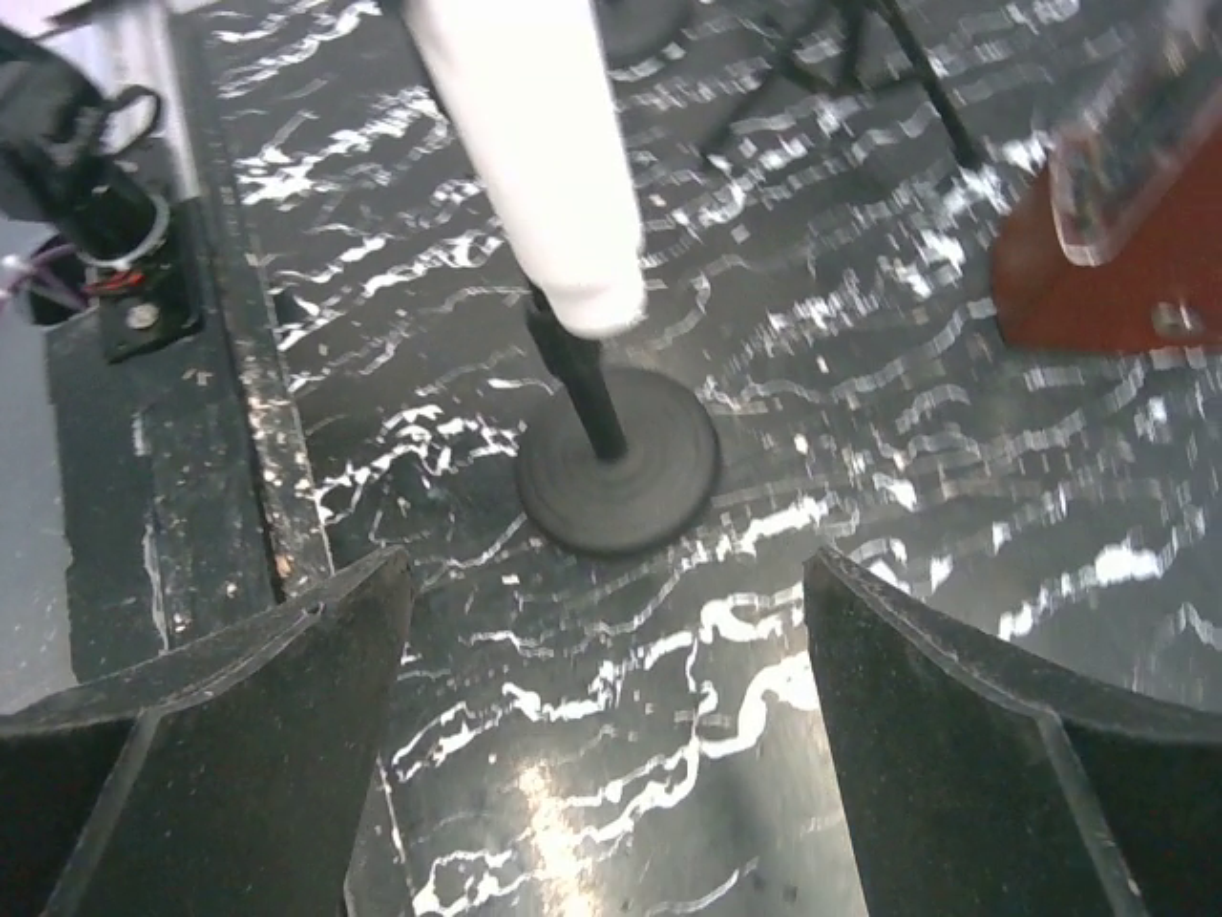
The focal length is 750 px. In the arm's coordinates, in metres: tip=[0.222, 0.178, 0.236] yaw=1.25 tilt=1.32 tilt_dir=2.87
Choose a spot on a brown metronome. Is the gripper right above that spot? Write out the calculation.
Brown metronome: pixel (1110, 249)
Spot straight below the gripper: (682, 715)
Error right in the image ≈ 0.200 m
Error up in the image ≈ 0.181 m
Image right, in the arm's axes = (cos(yaw), sin(yaw)) = (cos(1.25), sin(1.25)) = (0.315, 0.949)
Image up, in the arm's axes = (-sin(yaw), cos(yaw)) = (-0.949, 0.315)
Move = error right * image right + error up * image up = 0.200 * (0.315, 0.949) + 0.181 * (-0.949, 0.315) = (-0.109, 0.247) m
Goal = tip + move = (0.222, 0.178) + (-0.109, 0.247) = (0.113, 0.425) m
Length of the move = sqrt((-0.109)^2 + 0.247^2) = 0.270 m
Lined up (within 0.02 m)? 0.270 >= 0.02, so no
